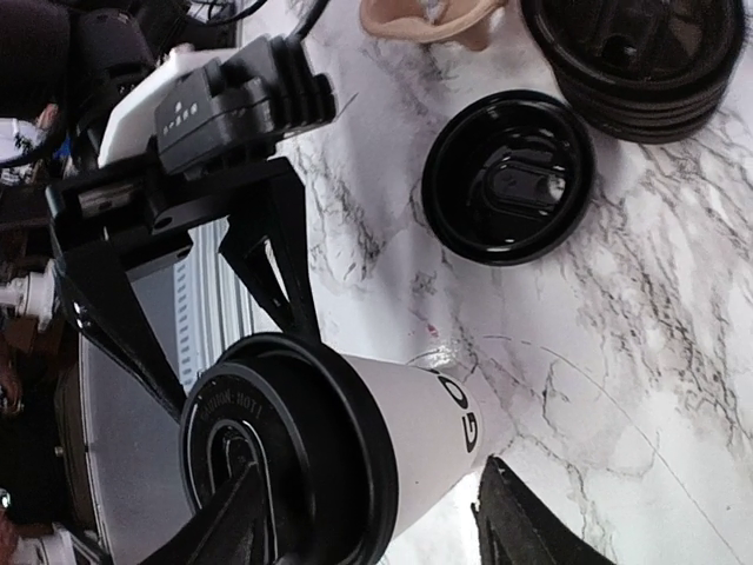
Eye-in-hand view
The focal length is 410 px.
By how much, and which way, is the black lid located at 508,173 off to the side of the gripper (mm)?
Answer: 71 mm right
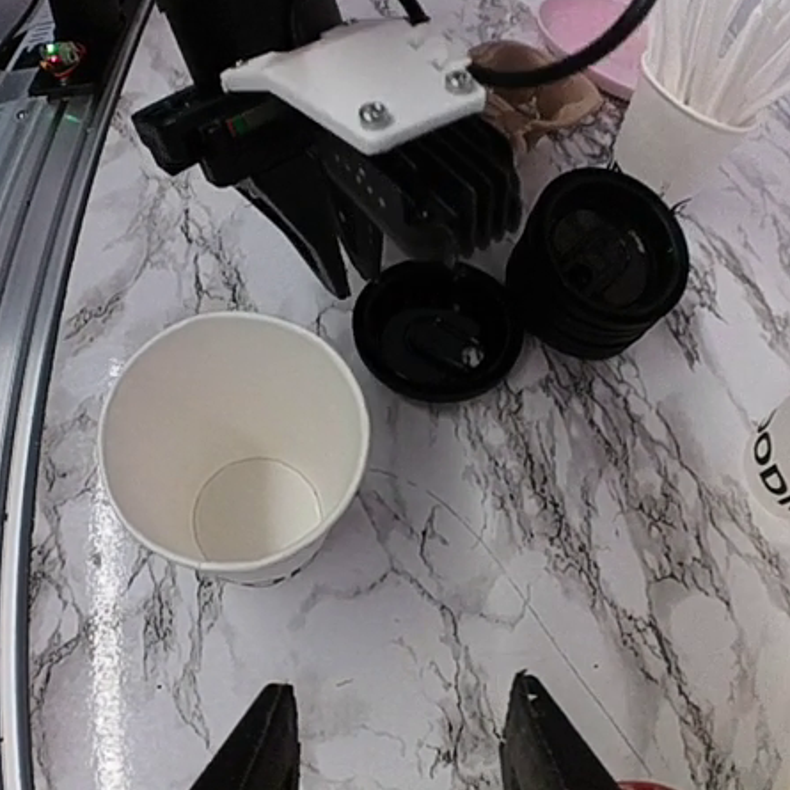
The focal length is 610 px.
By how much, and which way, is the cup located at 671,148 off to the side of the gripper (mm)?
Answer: 176 mm right
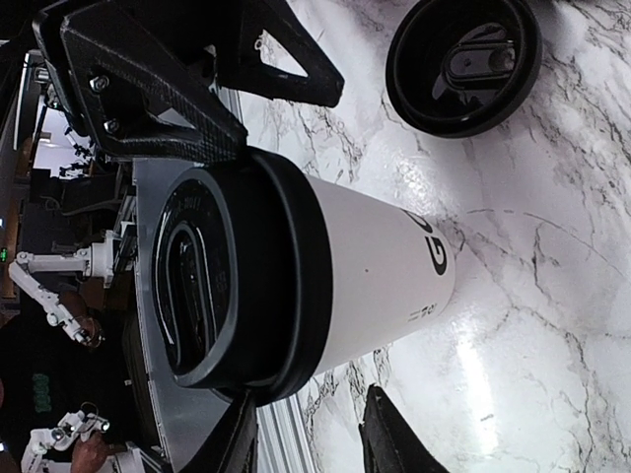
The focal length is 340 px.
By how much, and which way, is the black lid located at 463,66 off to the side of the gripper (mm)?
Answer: 81 mm right
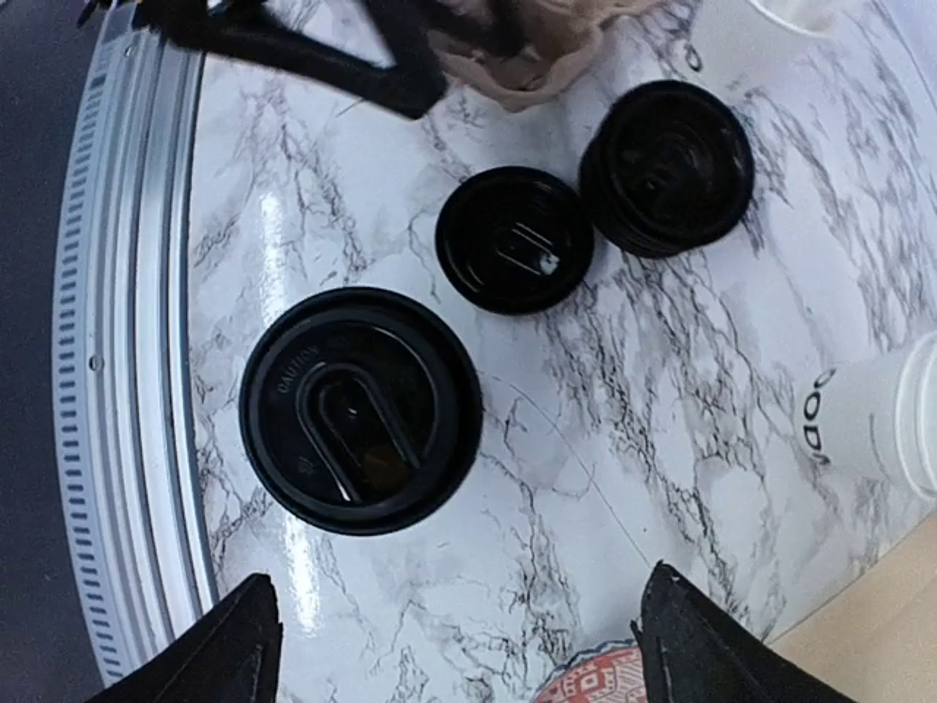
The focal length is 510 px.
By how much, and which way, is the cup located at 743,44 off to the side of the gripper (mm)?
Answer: 179 mm right
